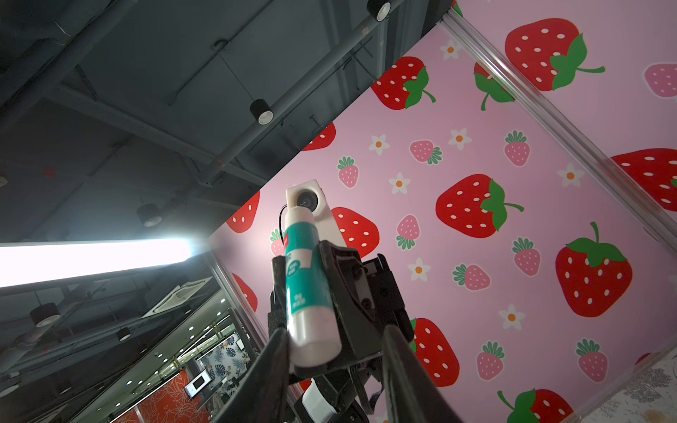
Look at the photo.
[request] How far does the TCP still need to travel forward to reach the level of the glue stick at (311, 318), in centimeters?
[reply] roughly 0.5 centimeters
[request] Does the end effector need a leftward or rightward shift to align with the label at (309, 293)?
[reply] left
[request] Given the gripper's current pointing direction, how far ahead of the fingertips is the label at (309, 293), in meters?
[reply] roughly 0.015 meters
